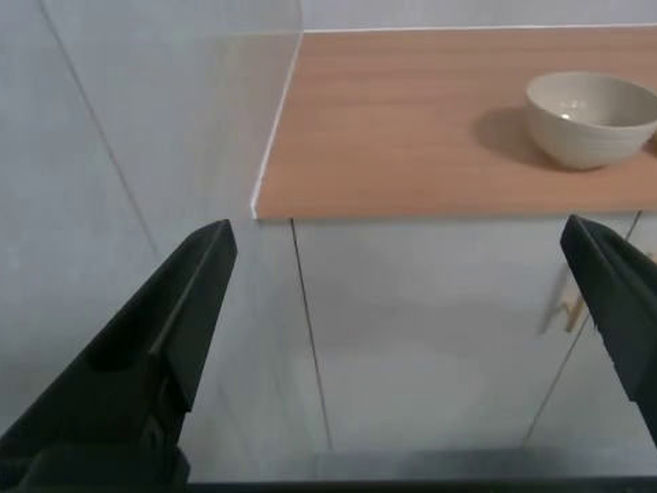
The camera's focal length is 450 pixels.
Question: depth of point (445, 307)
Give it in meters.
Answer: 0.587 meters or so.

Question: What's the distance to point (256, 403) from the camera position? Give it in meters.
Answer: 0.489 meters from the camera.

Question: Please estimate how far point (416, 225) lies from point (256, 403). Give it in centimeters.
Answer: That's roughly 26.0 centimeters.

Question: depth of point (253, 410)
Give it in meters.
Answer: It's about 0.484 meters away.

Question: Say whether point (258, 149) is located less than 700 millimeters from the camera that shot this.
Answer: Yes.

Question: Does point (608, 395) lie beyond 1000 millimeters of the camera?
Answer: No.

